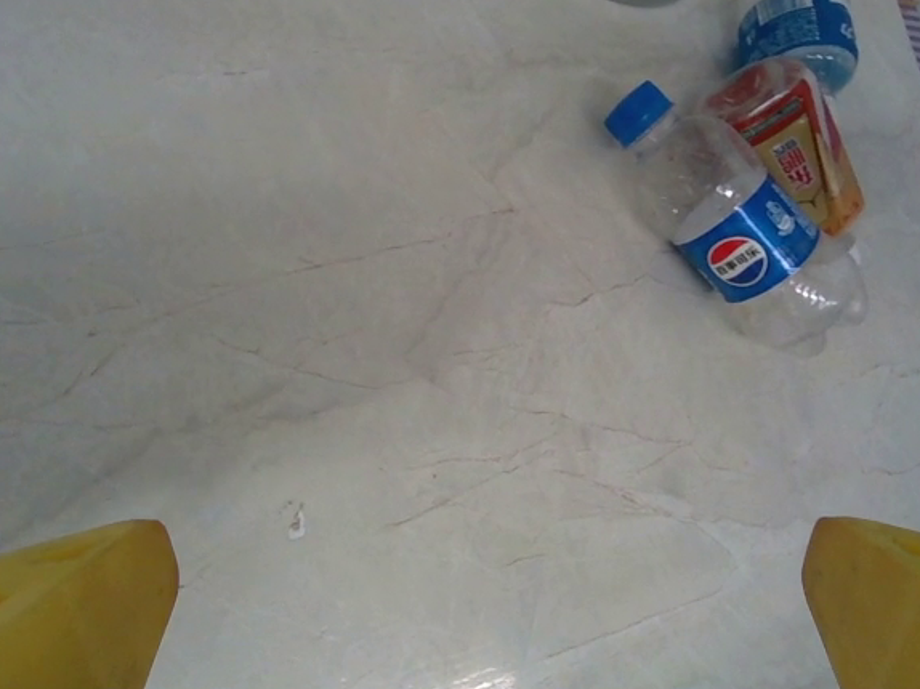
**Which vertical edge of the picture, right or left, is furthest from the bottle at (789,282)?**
Left.

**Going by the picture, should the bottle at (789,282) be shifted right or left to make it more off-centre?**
Right.

